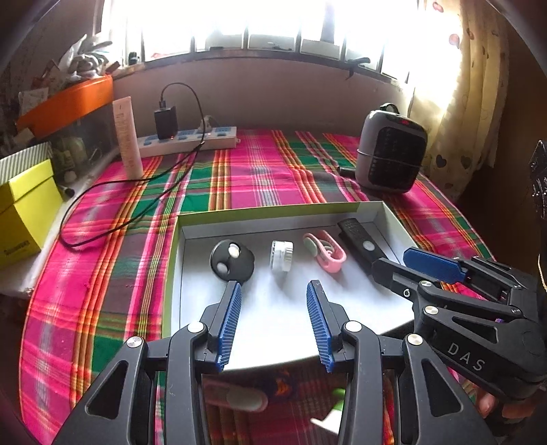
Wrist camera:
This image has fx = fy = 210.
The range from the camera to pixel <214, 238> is 22 cm.
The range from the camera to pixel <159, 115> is 33 cm.
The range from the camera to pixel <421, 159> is 27 cm.
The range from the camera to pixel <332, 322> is 8 cm.
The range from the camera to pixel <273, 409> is 11 cm.
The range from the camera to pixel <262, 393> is 11 cm.
